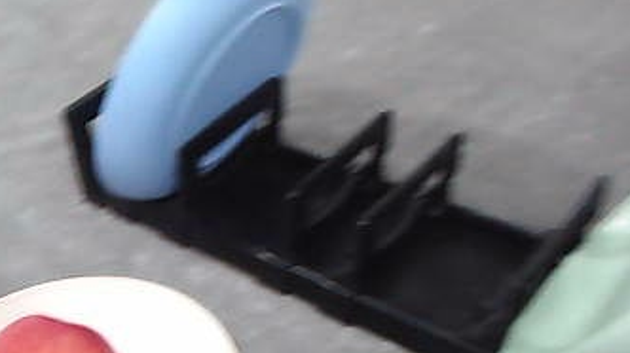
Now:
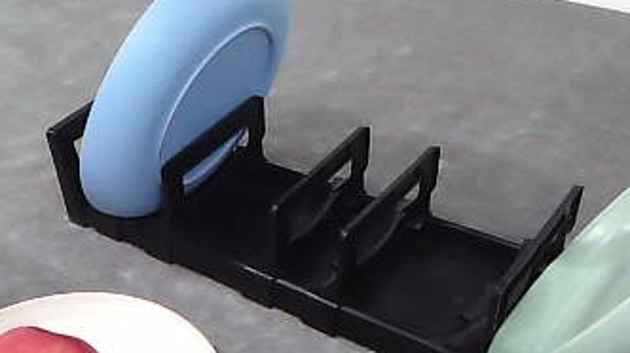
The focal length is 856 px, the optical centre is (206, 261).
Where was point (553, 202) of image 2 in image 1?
[574, 189]
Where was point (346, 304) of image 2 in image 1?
[361, 292]
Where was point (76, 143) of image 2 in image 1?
[90, 124]
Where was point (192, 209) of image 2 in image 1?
[208, 193]
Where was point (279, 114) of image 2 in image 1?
[298, 95]
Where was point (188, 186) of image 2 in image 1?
[204, 170]
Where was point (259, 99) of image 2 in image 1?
[278, 81]
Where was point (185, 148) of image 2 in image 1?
[201, 131]
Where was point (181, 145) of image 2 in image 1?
[197, 128]
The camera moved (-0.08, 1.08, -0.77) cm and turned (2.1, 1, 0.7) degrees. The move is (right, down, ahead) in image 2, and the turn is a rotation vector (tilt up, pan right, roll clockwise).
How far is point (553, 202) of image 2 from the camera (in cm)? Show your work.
Match in image 1: (574, 189)
Lens distortion: small
With the camera's turn undone = (574, 189) rotated by (-2.1, -1, -0.7) degrees = (555, 217)
Parallax in y = 217 − 202 = 15 px
Pixels from centre = 217 − 261 = -44 px
Depth = (focal length × move down − pixels from centre × move ahead) / parallax = (856 × 1.08 − (-44) × (-0.77)) / 15 = (924.48 − 33.88) / 15 = 890.6 / 15 = 59.4 cm
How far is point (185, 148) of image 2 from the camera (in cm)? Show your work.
Match in image 1: (201, 131)
Lens distortion: small
With the camera's turn undone = (201, 131) rotated by (-2.1, -1, -0.7) degrees = (185, 163)
Parallax in y = 163 − 148 = 15 px
Pixels from centre = 163 − 261 = -98 px
Depth = (focal length × move down − pixels from centre × move ahead) / parallax = (856 × 1.08 − (-98) × (-0.77)) / 15 = (924.48 − 75.46) / 15 = 849.02 / 15 = 56.6 cm
